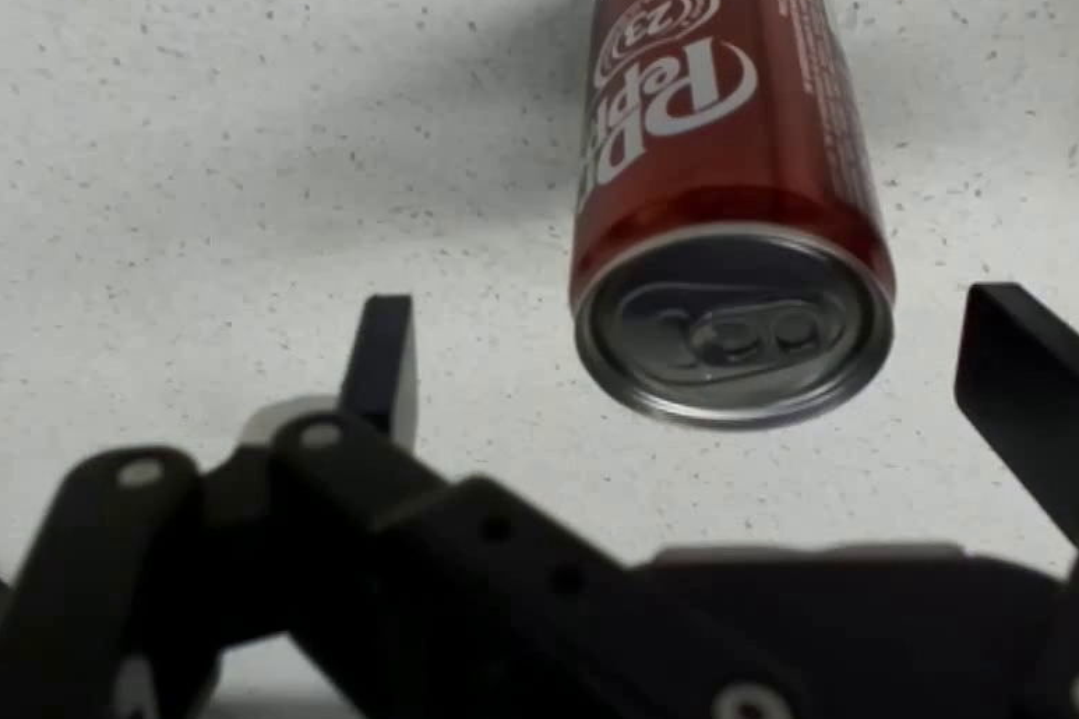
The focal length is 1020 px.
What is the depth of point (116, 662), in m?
0.08
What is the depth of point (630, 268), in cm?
17.0
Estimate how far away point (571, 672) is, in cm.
7.4
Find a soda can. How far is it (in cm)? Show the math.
Position in the image: (732, 140)
Endpoints: (581, 173), (868, 173)
Size in the image = 868 - 581 = 287 px
Real size ≈ 5.1 cm
Distance from the camera = focal length * real size / size in the image = 1020 * 5.1 / 287 = 18.1 cm
